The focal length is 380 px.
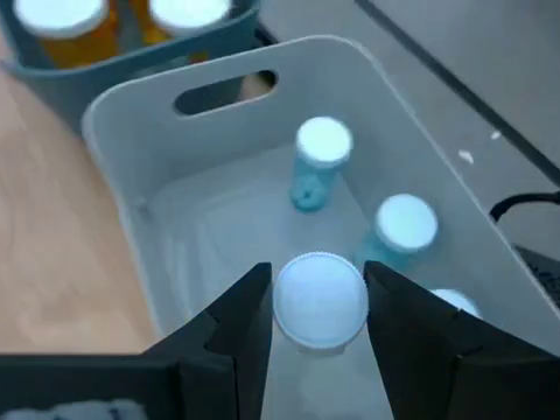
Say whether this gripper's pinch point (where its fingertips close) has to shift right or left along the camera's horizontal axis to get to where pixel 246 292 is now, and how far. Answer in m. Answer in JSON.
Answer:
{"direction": "left", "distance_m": 0.018}

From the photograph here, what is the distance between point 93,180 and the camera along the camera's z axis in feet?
0.770

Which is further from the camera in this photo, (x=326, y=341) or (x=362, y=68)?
(x=362, y=68)

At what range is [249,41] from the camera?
21.3 centimetres

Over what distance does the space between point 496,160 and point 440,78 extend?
40.3cm

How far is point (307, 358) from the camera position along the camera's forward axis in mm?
195

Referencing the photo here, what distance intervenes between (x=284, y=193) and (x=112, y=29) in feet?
0.464

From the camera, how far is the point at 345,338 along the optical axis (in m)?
0.094

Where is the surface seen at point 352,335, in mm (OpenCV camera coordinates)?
(18, 31, 95)

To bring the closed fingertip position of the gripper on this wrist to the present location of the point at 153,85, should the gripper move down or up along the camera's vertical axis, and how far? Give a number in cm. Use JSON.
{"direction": "up", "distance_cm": 7.7}

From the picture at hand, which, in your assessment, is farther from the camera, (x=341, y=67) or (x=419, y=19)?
(x=419, y=19)

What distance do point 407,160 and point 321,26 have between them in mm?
1585

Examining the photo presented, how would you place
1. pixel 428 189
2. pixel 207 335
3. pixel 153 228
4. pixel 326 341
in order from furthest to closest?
pixel 153 228, pixel 428 189, pixel 326 341, pixel 207 335

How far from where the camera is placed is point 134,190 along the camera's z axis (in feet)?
0.682

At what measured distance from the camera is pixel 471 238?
161mm

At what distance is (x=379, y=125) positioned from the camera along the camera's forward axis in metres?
0.193

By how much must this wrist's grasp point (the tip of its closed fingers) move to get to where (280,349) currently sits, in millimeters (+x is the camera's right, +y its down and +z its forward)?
(-10, 54, 88)

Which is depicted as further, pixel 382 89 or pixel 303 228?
pixel 303 228

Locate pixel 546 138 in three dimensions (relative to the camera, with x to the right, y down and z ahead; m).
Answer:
(0.982, -0.264, 1.386)

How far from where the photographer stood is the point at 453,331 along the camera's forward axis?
0.065 meters

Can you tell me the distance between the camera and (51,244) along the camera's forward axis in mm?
215

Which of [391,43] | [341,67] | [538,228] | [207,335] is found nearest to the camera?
[207,335]

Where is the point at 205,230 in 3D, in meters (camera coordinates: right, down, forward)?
(-0.044, 0.012, 0.224)

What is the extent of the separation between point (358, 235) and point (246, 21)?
13.4 cm

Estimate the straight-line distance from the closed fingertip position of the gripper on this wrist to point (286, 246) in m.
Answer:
0.114

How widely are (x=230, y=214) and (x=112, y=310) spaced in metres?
0.084

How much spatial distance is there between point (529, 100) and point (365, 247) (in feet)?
5.368
